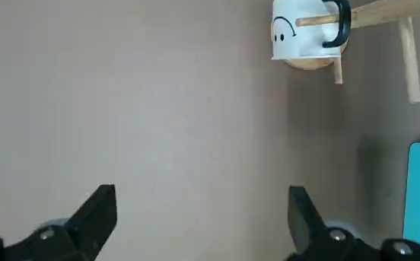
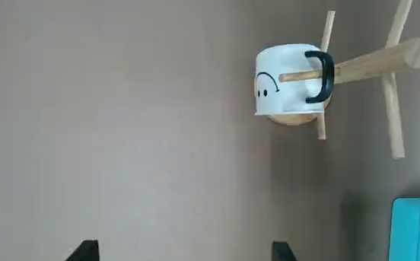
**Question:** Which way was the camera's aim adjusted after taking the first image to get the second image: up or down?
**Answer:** up

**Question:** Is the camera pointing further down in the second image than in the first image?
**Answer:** no

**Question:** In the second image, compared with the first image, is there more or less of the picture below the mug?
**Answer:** less

